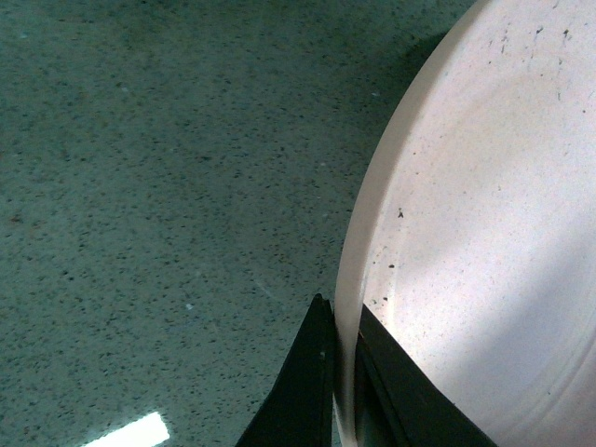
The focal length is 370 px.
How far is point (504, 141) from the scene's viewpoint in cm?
12.4

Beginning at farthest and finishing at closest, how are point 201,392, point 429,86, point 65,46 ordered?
point 201,392 → point 65,46 → point 429,86

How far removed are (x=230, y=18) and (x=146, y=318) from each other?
0.676 ft

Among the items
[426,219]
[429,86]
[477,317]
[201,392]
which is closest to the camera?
[429,86]

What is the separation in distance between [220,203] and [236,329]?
0.09 m

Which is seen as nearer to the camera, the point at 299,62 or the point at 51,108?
the point at 51,108

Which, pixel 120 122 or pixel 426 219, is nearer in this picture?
pixel 426 219

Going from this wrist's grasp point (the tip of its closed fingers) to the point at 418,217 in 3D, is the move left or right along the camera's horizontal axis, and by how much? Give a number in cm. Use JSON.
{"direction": "right", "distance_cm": 2.8}

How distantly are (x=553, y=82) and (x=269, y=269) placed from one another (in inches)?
7.45

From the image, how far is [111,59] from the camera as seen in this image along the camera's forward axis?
22.9 centimetres

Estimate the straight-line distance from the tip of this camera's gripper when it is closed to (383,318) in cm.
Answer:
2.3

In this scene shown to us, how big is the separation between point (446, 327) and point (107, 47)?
245 millimetres

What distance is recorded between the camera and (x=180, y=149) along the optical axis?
0.24 metres

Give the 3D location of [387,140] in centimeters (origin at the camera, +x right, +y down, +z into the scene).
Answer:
(1.9, -1.9, 7.8)

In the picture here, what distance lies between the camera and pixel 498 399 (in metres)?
0.15

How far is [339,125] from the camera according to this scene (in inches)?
10.48

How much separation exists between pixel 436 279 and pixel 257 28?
21.1cm

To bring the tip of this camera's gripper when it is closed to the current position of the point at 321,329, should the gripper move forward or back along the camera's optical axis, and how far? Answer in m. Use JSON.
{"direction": "back", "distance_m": 0.020}

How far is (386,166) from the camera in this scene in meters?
0.08

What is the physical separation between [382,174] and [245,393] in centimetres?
23.2

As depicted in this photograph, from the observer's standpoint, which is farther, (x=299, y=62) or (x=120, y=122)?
(x=299, y=62)

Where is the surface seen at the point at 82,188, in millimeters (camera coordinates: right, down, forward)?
(-134, -25, 229)

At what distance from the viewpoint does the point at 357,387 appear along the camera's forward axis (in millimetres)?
77

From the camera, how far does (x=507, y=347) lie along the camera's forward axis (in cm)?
14.9

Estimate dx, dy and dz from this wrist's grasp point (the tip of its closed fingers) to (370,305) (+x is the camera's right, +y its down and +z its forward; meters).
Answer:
(0.013, 0.002, 0.010)

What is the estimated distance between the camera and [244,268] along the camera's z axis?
0.26 metres

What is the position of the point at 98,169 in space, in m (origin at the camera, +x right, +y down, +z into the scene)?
(-0.124, -0.037, 0.230)
